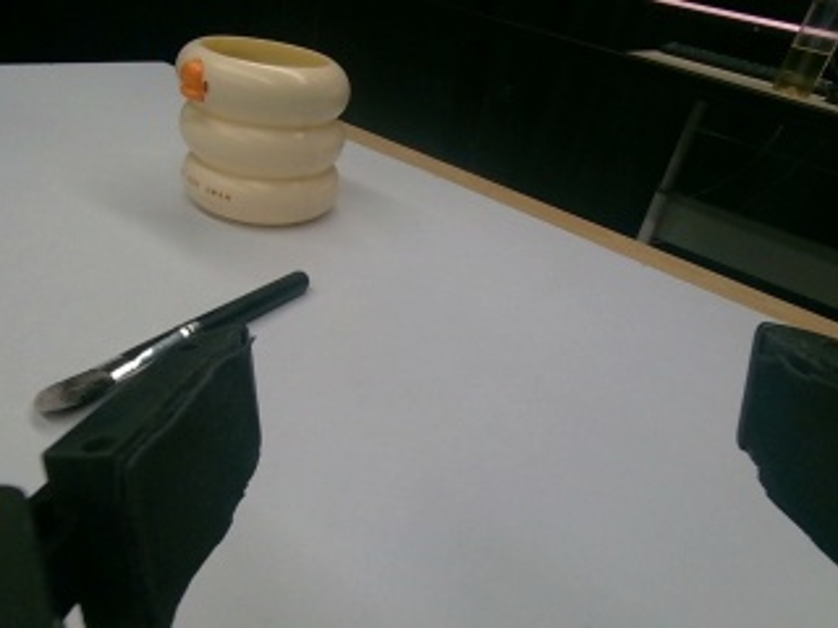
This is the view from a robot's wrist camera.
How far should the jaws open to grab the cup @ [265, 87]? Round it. about 10 cm
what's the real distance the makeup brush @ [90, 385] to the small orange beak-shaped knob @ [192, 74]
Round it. about 19 cm
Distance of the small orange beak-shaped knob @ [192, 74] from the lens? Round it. about 32 cm
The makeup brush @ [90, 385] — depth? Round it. about 21 cm
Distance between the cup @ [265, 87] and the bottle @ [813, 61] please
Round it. about 118 cm
